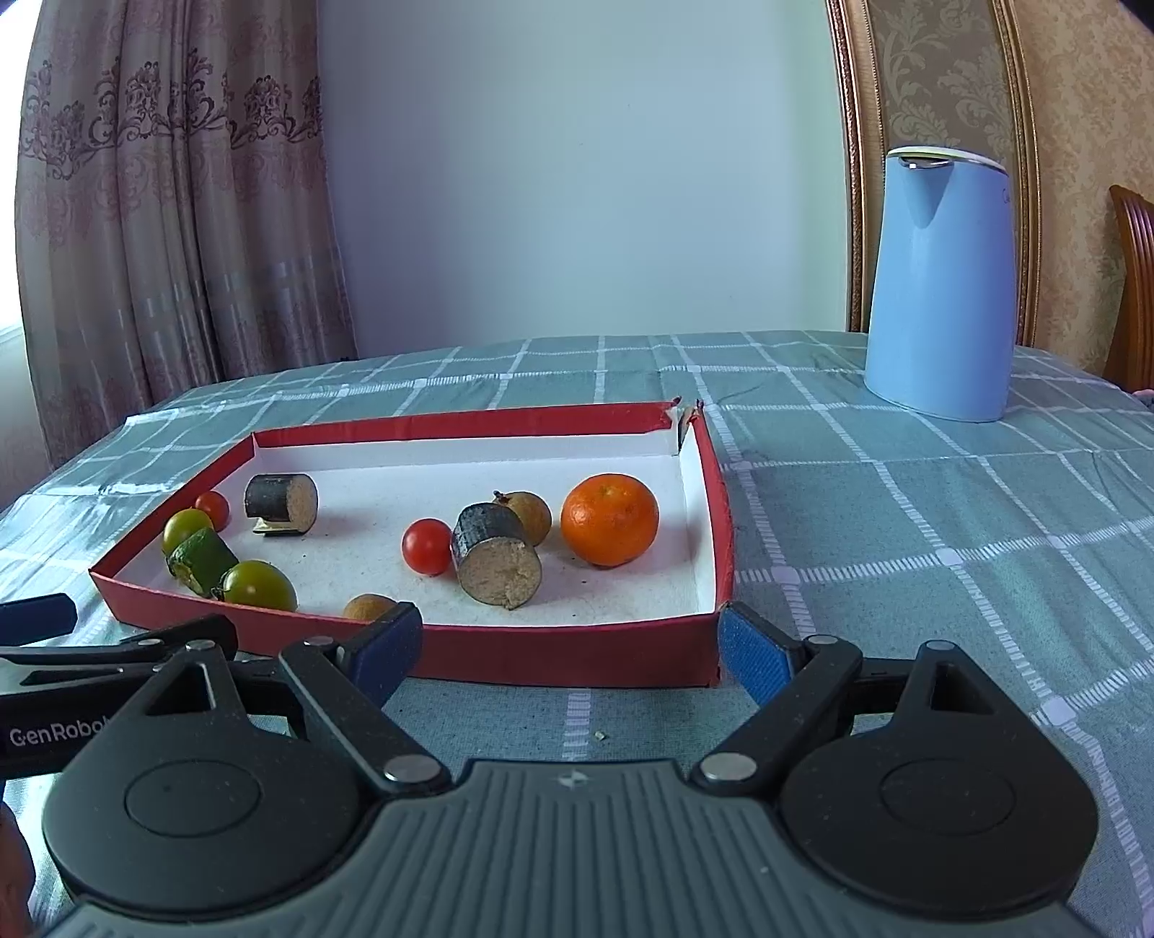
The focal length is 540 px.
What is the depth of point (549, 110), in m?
0.95
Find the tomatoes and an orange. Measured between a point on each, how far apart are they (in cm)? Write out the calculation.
Tomatoes: at (426, 545), depth ≈ 24.1 cm
Orange: at (610, 519), depth ≈ 23.2 cm
Offset across the image ≈ 8.4 cm
Depth offset = 24.1 − 23.2 = 0.9 cm
Total distance = √(offset across the image² + depth offset²) = √(8.4² + 0.9²) = 8.4 cm
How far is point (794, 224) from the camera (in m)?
0.91
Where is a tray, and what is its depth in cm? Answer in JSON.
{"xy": [577, 653], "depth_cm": 17.0}
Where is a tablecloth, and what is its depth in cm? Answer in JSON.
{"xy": [937, 563], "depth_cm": 21.5}
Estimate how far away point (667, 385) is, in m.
0.46
